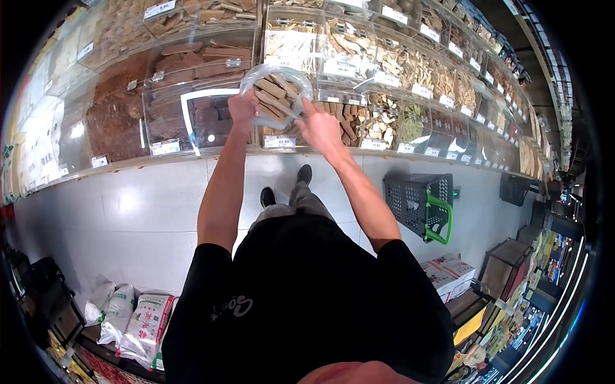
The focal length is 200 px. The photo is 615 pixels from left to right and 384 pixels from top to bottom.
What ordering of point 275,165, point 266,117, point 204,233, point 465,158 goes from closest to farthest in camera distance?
point 204,233, point 266,117, point 465,158, point 275,165

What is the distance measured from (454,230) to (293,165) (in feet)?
8.021

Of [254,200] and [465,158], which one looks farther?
[254,200]

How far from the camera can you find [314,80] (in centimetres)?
54.5

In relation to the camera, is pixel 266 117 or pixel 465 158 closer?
pixel 266 117

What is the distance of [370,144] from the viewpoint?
0.658 m

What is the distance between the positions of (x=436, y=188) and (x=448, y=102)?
0.934m

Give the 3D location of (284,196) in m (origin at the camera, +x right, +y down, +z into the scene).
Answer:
(-0.096, -0.044, 1.438)

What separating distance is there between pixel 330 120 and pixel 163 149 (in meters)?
0.485

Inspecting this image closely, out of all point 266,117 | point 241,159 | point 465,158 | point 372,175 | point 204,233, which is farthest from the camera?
point 372,175

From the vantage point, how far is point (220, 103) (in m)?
0.458

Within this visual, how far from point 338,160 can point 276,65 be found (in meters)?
0.299

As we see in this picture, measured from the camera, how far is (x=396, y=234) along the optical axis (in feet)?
1.253

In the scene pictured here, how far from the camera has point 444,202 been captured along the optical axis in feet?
2.693

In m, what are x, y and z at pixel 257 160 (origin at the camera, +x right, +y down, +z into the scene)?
(-0.273, -0.290, 1.316)

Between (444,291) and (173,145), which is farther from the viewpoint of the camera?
(444,291)

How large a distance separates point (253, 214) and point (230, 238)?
3.604 ft

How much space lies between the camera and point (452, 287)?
1458mm

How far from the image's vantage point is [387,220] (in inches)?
14.94

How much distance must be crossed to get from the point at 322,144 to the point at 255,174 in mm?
1006

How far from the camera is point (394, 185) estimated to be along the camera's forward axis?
4.399ft

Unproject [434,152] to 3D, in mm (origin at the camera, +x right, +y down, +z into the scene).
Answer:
(630, -228, 723)

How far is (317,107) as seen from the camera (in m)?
0.405
